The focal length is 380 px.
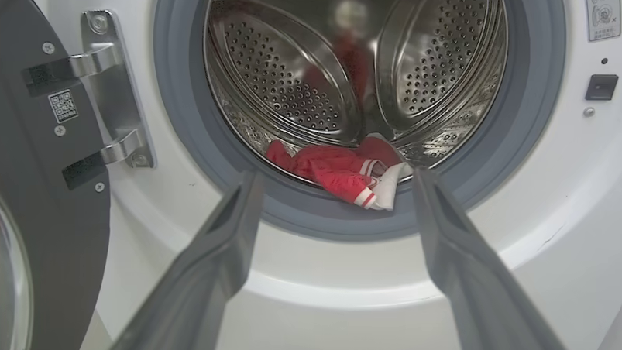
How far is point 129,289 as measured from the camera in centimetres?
44.9

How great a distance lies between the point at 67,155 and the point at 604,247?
488 mm

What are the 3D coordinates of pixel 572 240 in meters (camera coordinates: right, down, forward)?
(0.259, 0.066, 0.358)

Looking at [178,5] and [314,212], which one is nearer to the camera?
[178,5]

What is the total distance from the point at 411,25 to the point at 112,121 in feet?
1.677

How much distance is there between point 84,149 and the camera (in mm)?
306

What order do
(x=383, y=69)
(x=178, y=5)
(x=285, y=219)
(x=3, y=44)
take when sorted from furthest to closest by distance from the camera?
1. (x=383, y=69)
2. (x=285, y=219)
3. (x=178, y=5)
4. (x=3, y=44)

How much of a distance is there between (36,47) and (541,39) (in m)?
0.366

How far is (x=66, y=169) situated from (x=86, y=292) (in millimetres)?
106

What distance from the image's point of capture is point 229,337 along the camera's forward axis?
479mm

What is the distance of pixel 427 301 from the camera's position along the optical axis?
41.8 cm

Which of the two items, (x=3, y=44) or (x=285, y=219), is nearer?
(x=3, y=44)

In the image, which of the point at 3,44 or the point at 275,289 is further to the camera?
the point at 275,289

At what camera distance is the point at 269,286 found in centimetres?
43.8

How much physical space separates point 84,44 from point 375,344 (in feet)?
1.421

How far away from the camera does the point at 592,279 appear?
1.260ft

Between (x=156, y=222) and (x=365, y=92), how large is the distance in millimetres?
458

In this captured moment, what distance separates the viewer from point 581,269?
0.378 meters

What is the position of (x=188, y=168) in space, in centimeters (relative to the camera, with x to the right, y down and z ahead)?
(-11.7, -0.7, 38.1)

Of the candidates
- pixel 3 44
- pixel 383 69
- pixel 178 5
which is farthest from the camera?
pixel 383 69

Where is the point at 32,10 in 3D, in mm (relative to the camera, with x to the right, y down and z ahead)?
(-181, -107, 254)

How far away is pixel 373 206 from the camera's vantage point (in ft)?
1.313

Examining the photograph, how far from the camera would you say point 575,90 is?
0.301 meters
